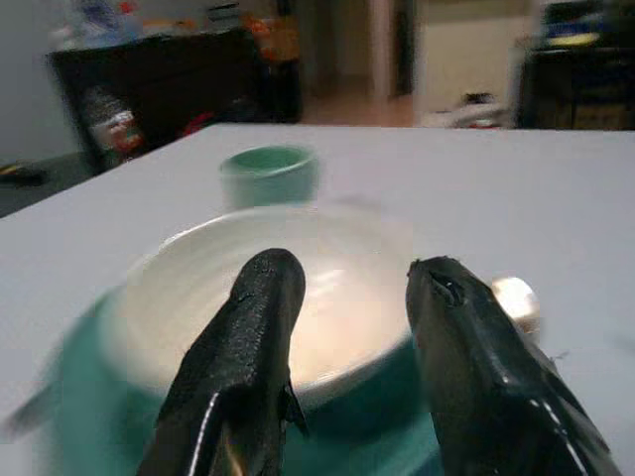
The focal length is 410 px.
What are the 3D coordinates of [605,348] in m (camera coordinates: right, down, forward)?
(0.174, 0.068, 0.247)

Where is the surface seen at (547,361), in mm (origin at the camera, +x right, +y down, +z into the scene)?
(36, 20, 63)

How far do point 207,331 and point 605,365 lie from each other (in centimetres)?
25.9

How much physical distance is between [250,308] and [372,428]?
13.4cm

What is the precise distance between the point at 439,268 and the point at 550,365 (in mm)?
28

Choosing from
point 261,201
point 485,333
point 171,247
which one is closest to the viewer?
point 485,333

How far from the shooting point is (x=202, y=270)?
0.25 m

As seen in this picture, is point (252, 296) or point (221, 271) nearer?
point (252, 296)

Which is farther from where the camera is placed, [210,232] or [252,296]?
[210,232]

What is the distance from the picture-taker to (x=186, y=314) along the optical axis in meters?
0.23

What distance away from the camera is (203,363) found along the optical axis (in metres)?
0.06

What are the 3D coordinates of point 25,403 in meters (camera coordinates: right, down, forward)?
(-0.182, 0.102, 0.248)

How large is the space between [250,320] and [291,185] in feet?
0.95

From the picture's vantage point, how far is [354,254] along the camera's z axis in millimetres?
261

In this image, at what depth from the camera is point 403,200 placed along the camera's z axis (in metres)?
0.45

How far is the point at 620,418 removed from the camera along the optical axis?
20.9cm

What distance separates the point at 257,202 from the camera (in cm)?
34.6

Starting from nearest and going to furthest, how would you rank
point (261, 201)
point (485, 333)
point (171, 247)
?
point (485, 333)
point (171, 247)
point (261, 201)

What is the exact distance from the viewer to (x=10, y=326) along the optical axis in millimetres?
325

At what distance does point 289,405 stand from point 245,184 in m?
0.28

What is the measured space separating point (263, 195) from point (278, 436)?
28.7cm

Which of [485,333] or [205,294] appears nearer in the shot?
[485,333]

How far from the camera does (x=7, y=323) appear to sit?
329 mm
